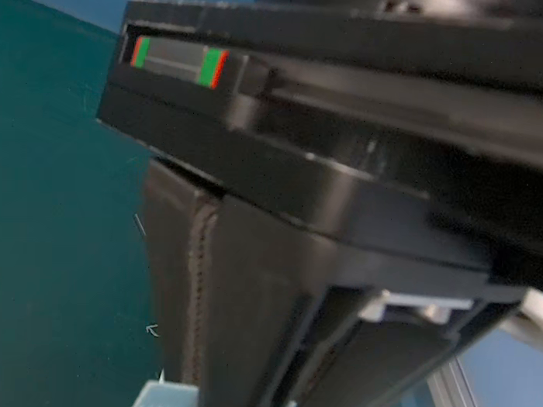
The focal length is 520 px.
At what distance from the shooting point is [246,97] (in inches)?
3.62

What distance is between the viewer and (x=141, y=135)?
10.7 centimetres

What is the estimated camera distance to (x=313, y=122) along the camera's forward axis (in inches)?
3.50

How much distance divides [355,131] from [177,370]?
0.058 m

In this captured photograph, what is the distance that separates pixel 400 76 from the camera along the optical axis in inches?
3.16

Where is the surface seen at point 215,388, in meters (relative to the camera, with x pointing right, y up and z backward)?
(-0.011, -0.032, -0.098)

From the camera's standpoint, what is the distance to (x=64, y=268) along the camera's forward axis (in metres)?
0.429

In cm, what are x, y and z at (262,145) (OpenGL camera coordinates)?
(-0.2, 0.9, -8.7)

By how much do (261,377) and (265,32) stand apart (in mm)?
53

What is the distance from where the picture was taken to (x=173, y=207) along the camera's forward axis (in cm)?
10.7

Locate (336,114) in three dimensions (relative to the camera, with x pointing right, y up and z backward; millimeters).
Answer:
(8, 12, -86)

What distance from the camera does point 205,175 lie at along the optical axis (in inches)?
3.75

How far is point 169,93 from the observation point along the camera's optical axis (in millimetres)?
102

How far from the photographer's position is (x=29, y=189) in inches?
17.35
